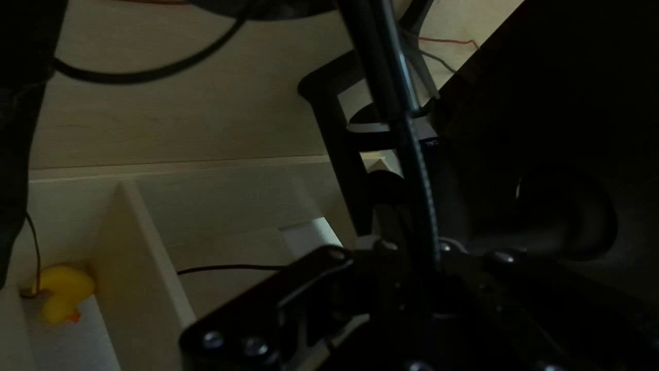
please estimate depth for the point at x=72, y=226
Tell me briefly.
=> The point at x=72, y=226 sits about 18.8 inches away.
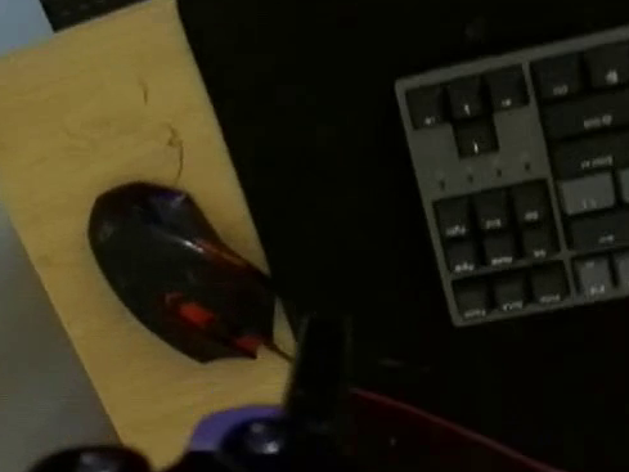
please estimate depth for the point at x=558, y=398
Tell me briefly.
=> The point at x=558, y=398 sits about 19.9 inches away.
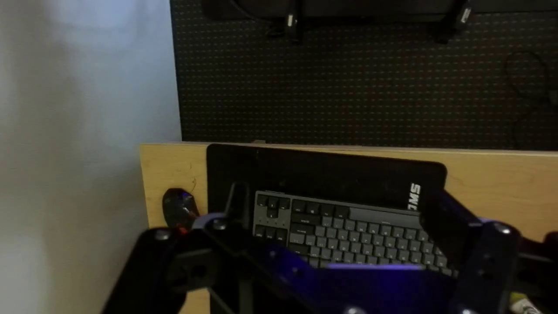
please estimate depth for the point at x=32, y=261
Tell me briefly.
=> The point at x=32, y=261 sits about 30.2 inches away.
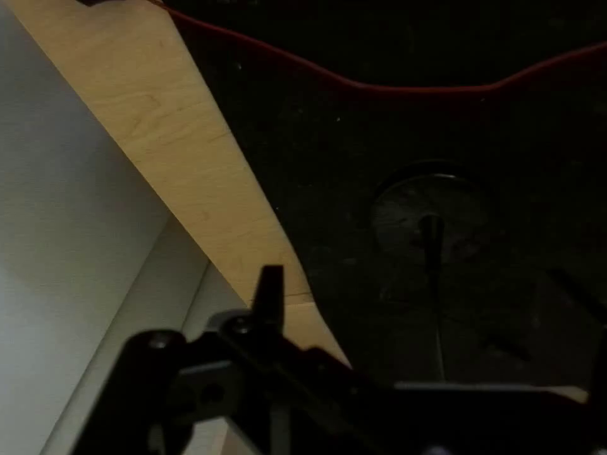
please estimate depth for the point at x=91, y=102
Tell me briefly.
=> The point at x=91, y=102 sits about 17.3 inches away.
